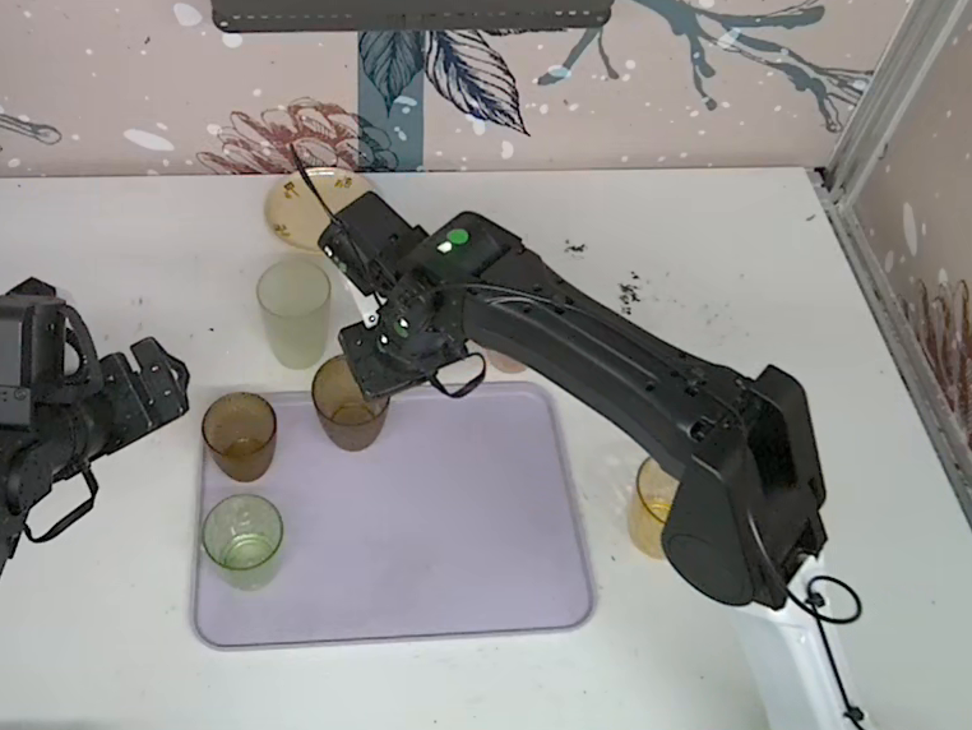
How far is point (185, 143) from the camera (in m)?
1.230
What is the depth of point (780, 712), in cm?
62.9
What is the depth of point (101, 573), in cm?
87.3
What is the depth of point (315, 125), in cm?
121.3
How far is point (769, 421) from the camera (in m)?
0.564
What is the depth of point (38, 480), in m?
0.562
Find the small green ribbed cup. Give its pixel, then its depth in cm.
(241, 531), 90.7 cm
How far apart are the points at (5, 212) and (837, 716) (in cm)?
105.4
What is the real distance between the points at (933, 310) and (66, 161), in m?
1.090
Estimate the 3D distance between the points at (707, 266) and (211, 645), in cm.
72.5
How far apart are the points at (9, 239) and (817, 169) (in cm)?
108.2
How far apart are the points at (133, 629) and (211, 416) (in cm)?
21.1
